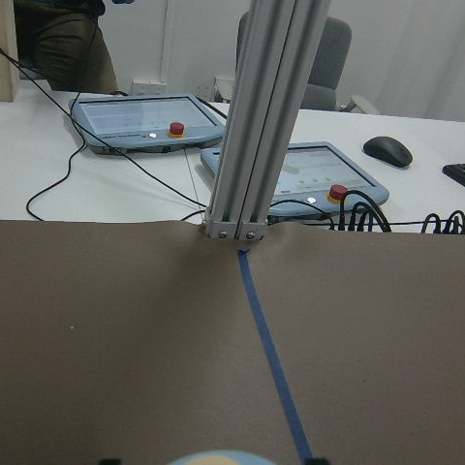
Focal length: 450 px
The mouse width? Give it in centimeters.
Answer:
Edge to edge, the mouse spans 5.3 centimeters.
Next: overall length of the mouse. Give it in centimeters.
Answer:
The true length of the mouse, not its pixel size, is 9.6 centimeters.
